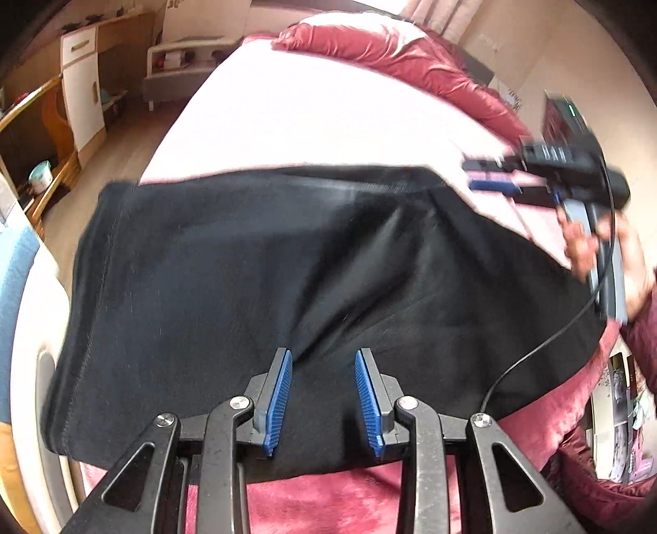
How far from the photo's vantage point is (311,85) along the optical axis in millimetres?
384

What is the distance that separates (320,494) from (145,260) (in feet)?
0.577

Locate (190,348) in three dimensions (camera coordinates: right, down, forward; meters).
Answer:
(-0.072, 0.034, 0.121)

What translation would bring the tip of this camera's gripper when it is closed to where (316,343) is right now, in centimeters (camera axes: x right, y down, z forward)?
(-0.3, -0.2, 1.2)

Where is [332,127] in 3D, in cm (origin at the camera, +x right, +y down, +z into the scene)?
(1.2, -21.0, 28.7)

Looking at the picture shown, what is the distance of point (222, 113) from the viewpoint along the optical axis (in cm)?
26.3

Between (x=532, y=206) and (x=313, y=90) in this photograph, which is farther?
(x=313, y=90)

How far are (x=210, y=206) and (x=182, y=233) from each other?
0.029m

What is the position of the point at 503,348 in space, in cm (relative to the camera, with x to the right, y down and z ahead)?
(14.9, 5.2, 16.6)

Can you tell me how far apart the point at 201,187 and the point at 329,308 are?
0.130 meters

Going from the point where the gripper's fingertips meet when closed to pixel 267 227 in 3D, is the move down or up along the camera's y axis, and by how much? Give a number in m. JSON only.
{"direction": "up", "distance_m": 0.075}

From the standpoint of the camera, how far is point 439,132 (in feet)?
1.397

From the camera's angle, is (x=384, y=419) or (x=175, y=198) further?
(x=175, y=198)

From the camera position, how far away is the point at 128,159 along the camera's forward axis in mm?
764

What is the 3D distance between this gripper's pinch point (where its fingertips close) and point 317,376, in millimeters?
17

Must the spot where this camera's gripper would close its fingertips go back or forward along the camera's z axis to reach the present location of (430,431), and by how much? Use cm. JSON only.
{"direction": "back", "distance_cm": 7.0}

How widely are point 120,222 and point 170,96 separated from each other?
149.2 cm

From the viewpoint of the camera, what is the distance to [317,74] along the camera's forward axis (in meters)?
0.446

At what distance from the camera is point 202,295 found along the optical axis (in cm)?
13.5

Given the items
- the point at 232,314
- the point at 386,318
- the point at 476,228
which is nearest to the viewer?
the point at 232,314

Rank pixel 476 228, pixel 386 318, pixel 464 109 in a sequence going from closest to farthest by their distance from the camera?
pixel 386 318 < pixel 476 228 < pixel 464 109

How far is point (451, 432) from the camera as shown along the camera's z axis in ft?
0.208

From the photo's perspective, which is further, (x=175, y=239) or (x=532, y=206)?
(x=532, y=206)

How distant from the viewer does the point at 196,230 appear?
0.504 ft

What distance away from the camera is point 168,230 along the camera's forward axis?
0.147 metres

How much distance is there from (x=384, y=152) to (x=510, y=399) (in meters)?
0.304
